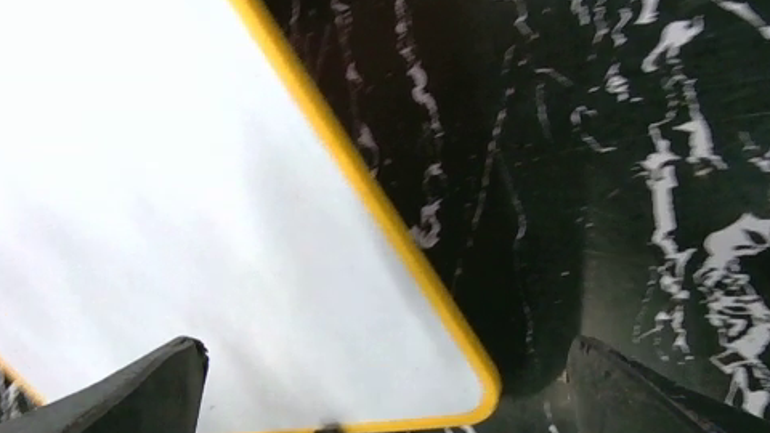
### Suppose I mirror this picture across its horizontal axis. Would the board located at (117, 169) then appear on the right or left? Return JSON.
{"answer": "left"}

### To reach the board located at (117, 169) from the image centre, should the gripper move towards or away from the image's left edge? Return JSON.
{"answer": "towards"}

